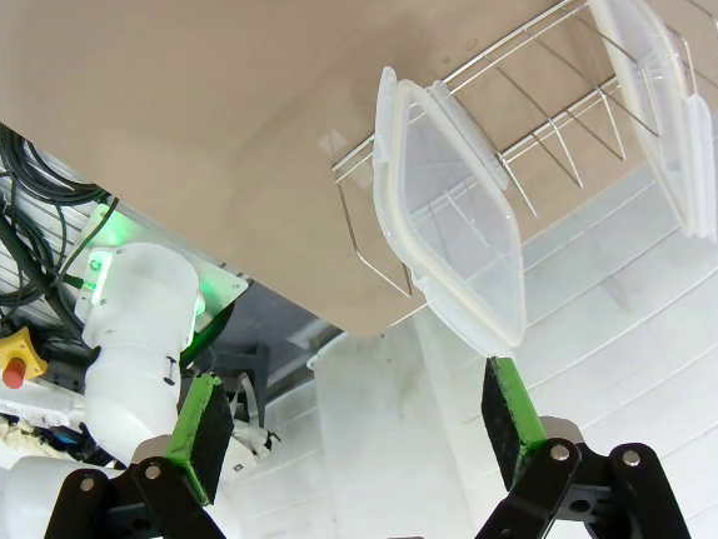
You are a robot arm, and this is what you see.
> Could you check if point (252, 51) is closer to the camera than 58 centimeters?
yes
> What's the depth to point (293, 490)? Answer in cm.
198 centimeters
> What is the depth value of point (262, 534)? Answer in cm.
201 centimeters
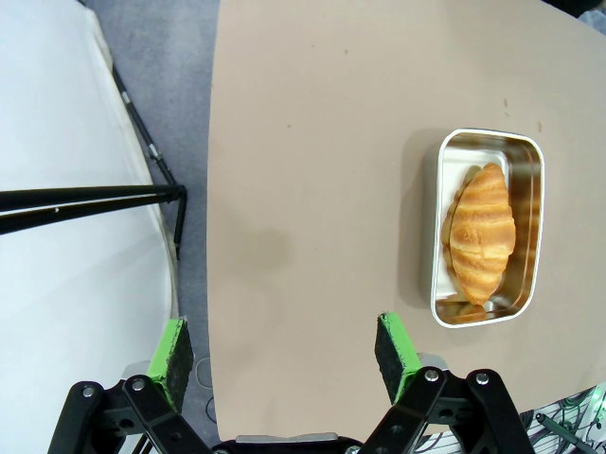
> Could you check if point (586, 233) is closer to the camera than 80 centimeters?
yes
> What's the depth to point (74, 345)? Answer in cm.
62 centimeters
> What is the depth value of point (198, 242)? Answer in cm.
117 centimeters
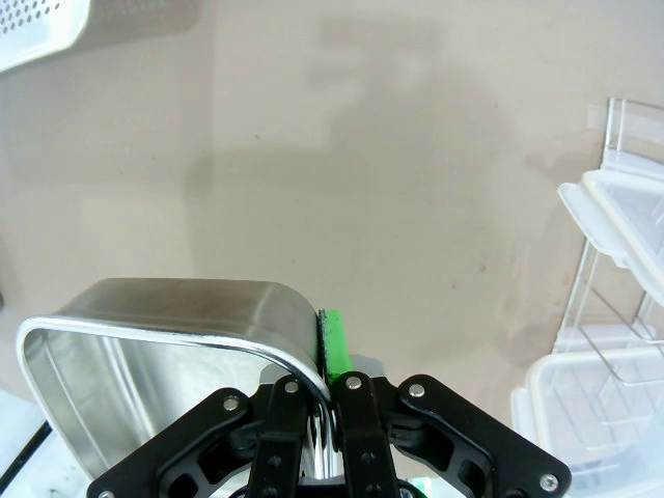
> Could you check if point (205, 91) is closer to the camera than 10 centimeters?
no
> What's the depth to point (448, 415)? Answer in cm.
9 centimeters
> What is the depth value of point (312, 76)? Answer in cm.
23 centimeters
